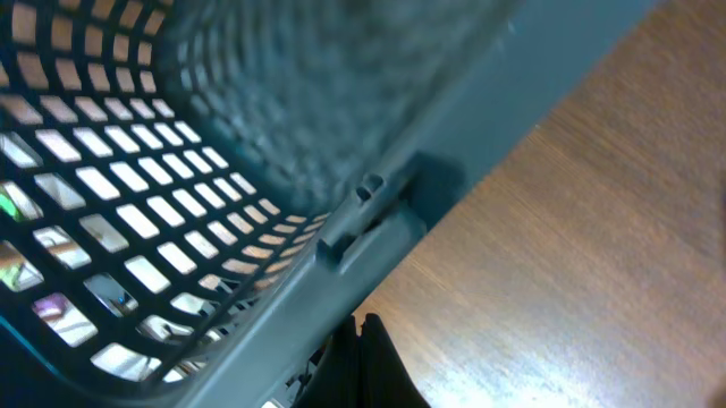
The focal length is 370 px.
From the viewpoint of this photo, the spot at pixel (x=573, y=268) is 13.0in away.
In camera coordinates, the spot at pixel (x=455, y=248) has a depth of 13.9in.
The distance from the spot at pixel (x=593, y=264) to the spot at pixel (x=394, y=61) is 9.8in.
In camera coordinates, the spot at pixel (x=319, y=74) has a depth of 12.6in.
The segment joining the spot at pixel (x=455, y=248) and the spot at pixel (x=705, y=220) has a length of 8.0in.
By my estimate, the spot at pixel (x=593, y=264) is 12.8in from the camera.
The estimated distance from the spot at pixel (x=245, y=176) to the spot at pixel (x=573, y=268) is 12.3in.
